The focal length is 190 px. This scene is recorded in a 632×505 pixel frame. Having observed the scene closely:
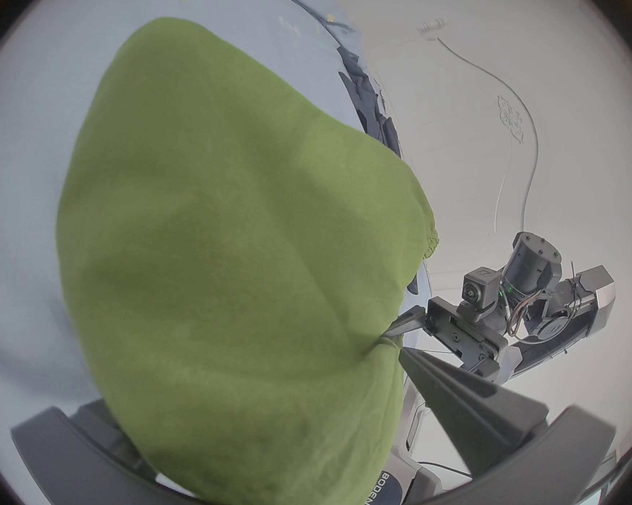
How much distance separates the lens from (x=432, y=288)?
75.0cm

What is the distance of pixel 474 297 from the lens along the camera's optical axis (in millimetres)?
149

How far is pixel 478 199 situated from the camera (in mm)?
601

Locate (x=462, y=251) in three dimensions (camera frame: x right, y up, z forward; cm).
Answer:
(61.2, 1.3, 66.4)

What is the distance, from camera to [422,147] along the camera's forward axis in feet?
2.318

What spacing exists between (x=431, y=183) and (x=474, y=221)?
0.793ft

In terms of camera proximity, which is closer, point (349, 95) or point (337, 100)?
point (337, 100)

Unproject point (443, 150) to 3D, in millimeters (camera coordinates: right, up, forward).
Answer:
(545, 443, 653)

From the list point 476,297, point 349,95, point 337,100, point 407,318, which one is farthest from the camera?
point 349,95

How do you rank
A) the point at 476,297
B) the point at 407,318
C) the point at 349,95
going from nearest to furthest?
the point at 476,297
the point at 407,318
the point at 349,95

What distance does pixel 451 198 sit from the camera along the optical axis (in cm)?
66.9

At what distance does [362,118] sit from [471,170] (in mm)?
619

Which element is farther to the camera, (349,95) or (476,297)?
(349,95)

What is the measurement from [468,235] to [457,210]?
0.365ft

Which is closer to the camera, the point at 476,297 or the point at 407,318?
the point at 476,297

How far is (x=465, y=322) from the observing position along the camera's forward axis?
148 millimetres

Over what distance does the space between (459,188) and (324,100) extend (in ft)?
2.384

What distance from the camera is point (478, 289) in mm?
144

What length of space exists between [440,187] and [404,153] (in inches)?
8.54

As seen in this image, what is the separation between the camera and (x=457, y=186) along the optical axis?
0.647 metres

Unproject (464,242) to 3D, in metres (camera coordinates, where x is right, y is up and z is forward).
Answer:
(0.616, 0.050, 0.657)

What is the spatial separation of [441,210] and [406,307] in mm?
551

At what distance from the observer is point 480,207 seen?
1.972 feet
